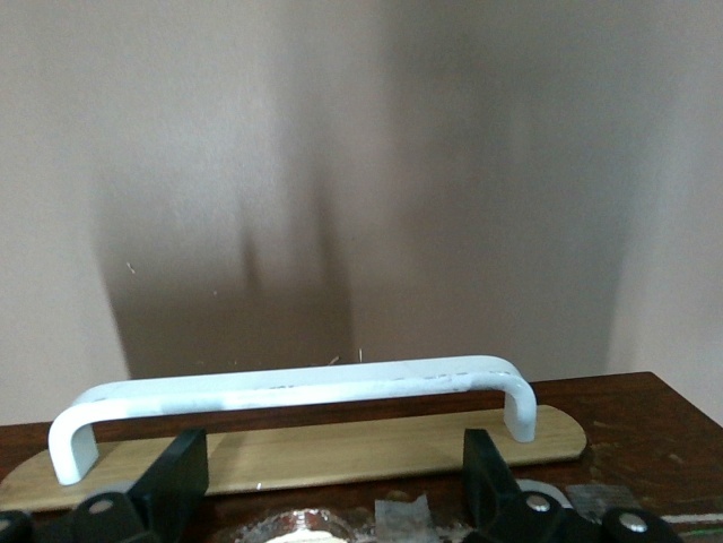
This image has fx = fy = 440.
Would the handle near <295, 390> be more than 30 centimetres from the camera in this shot? -> nope
Would the surface at <234, 496> be farther from the viewpoint than the surface at <243, 242>? -> nope
What depth would a depth sensor at the camera report for the surface at <130, 148>? -> 26.3 centimetres
Calculate the distance from the surface at <243, 242> to the handle near <295, 390>. -> 16.4 centimetres
How big is the depth gap between the surface at <590, 270> and the surface at <181, 470>? -> 18.3 centimetres
Please estimate how far the surface at <234, 496> lies from the surface at <181, 470>. -> 3.0 centimetres
